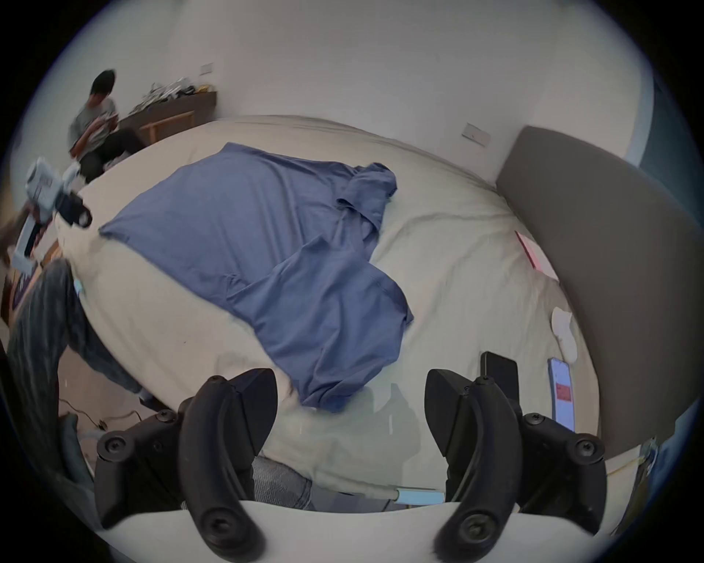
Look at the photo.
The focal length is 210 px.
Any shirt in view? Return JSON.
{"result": true}
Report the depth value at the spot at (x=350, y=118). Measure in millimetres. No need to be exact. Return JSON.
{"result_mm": 1081}
